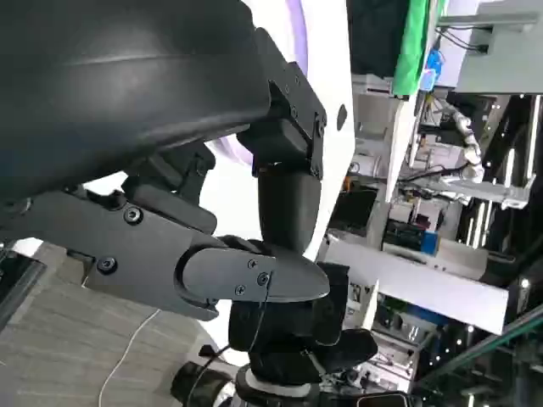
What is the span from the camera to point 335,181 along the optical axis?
0.802 metres

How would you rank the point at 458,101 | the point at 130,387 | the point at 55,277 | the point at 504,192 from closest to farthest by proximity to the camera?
the point at 55,277 < the point at 130,387 < the point at 504,192 < the point at 458,101

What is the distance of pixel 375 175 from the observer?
2.651 m

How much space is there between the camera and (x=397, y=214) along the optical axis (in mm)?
5031

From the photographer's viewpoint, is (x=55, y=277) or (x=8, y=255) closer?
(x=8, y=255)

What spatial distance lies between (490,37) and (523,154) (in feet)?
13.034

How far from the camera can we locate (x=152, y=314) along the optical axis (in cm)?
136.1

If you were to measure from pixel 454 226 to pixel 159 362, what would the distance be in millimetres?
4463

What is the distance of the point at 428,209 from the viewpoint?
16.027 ft

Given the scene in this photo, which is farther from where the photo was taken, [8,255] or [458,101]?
[458,101]

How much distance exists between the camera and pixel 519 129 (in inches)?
179.35

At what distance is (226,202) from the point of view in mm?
374

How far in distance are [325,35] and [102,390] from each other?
53.82 inches

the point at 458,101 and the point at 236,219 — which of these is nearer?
the point at 236,219

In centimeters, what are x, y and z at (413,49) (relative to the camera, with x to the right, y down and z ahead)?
(36.8, -41.7, 88.6)

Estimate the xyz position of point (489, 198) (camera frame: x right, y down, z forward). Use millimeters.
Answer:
(1445, -41, 2238)

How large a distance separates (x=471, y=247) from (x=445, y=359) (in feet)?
4.964

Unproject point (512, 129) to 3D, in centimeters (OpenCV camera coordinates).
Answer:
(330.3, -105.9, 460.8)

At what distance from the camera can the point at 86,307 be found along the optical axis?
1.067 metres

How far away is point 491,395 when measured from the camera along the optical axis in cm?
393.5

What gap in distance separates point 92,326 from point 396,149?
49.16 inches

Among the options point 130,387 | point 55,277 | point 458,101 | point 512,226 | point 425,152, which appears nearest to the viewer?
point 55,277

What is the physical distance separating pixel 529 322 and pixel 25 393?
4158 mm
